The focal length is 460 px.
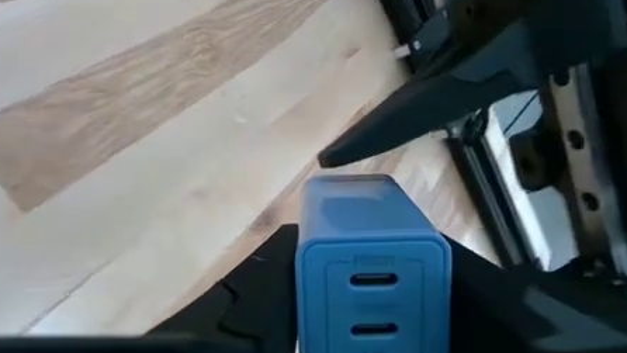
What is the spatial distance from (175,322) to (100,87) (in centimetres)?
22.3

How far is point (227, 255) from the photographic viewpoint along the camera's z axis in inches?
11.58

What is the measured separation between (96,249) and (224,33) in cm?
17.2

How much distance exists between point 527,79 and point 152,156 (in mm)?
212

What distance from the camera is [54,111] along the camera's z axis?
0.231 meters

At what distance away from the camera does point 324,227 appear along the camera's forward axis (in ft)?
0.274

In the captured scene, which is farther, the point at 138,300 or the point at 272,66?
the point at 272,66

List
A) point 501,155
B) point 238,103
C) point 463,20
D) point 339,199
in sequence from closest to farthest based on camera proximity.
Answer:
point 339,199 < point 463,20 < point 238,103 < point 501,155

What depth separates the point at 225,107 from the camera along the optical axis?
1.027ft

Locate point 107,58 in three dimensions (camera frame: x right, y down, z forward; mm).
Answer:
(-116, -67, 256)

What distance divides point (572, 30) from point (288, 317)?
9.7 centimetres

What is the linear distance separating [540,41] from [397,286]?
0.251 ft

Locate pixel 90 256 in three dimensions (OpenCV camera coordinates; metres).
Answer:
(-0.113, 0.041, 0.233)

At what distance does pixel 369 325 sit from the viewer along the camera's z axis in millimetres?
82

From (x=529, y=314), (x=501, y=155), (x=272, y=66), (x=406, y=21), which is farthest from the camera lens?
(x=501, y=155)

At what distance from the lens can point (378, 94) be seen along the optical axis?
462mm

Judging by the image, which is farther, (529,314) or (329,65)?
(329,65)

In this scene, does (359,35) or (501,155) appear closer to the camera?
(359,35)

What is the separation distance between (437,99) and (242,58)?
0.243 meters

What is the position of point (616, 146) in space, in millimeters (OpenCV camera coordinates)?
(95, -9, 141)

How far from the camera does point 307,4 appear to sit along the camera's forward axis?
39.9 cm

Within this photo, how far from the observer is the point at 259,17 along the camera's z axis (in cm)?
35.2

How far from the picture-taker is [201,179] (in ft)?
0.952
